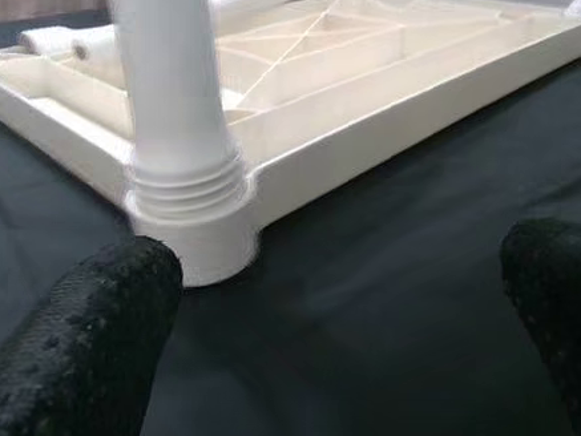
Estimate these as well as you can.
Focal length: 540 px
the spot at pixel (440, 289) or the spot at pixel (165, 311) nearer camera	The spot at pixel (165, 311)
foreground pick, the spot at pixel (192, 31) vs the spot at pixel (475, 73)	The spot at pixel (192, 31)
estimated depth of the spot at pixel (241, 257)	23.8 cm
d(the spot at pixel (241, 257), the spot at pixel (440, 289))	8.8 cm
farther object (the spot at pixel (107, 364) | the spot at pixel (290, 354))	The spot at pixel (290, 354)
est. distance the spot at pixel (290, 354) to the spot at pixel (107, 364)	13.9 cm
